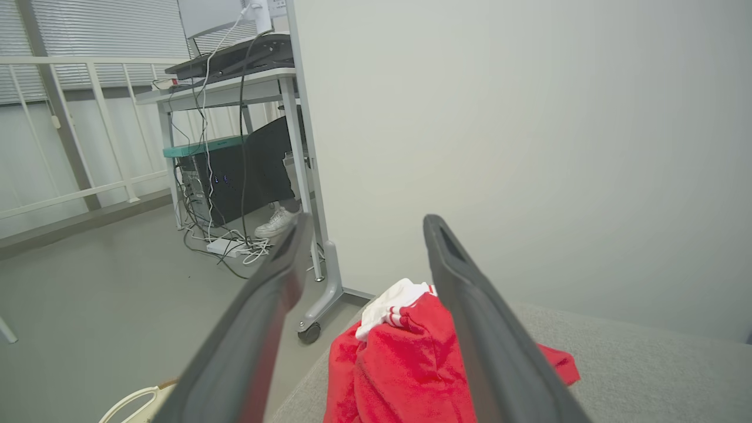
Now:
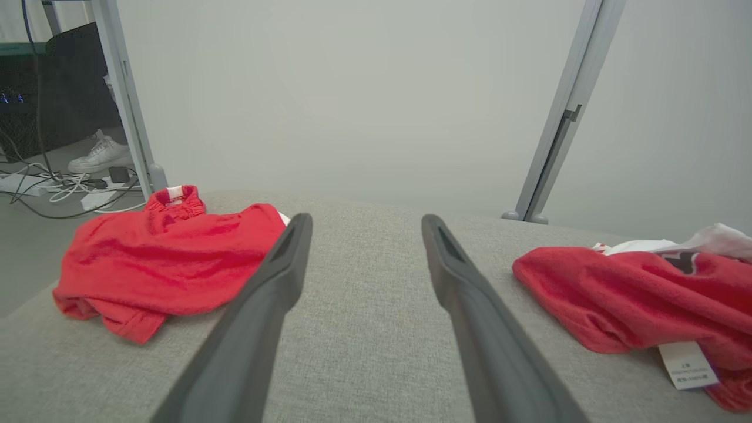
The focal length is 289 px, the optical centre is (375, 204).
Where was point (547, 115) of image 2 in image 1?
out of view
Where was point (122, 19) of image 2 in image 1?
[312, 125]
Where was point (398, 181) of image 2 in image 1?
[589, 268]
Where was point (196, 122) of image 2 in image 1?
[366, 205]
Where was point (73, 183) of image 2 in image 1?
[259, 248]
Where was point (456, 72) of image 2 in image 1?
[673, 143]
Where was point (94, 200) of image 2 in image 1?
hidden
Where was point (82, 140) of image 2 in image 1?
[262, 207]
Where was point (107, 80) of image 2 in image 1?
[284, 162]
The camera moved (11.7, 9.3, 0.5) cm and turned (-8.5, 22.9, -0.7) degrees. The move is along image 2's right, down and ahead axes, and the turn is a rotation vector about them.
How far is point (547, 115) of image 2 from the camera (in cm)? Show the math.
Match in image 1: out of view, so can't triangulate
Estimated depth ≈ 59.3 cm
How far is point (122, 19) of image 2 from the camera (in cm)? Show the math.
Match in image 1: (312, 125)
Lens distortion: too large to triangulate
Estimated depth ≈ 61.1 cm
